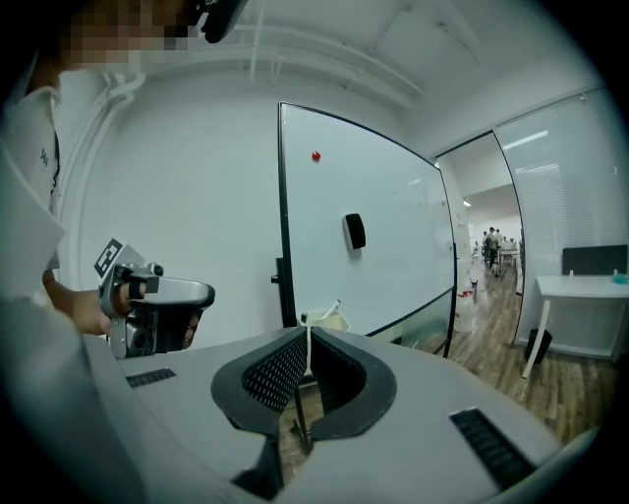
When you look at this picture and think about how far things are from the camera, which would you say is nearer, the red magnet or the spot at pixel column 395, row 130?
red magnet
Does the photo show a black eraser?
yes
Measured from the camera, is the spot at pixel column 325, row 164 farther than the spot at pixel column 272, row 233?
no
